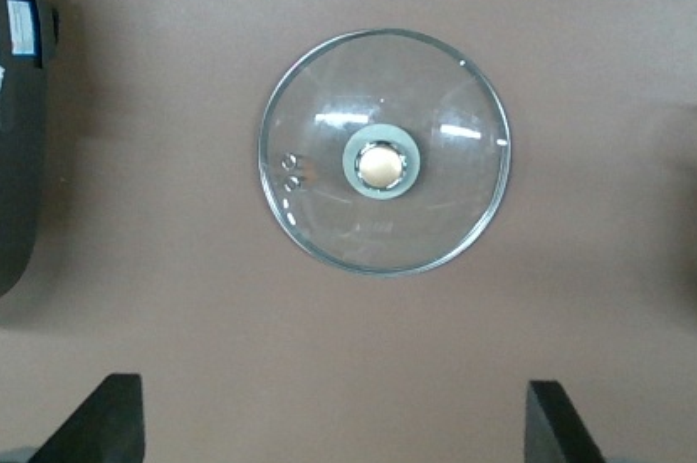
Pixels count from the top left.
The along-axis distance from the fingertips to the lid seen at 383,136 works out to 17.0 inches.
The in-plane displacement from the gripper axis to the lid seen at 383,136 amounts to 0.6 inches to the right and 2.2 inches up.
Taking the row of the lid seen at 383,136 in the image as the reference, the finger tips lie below it.
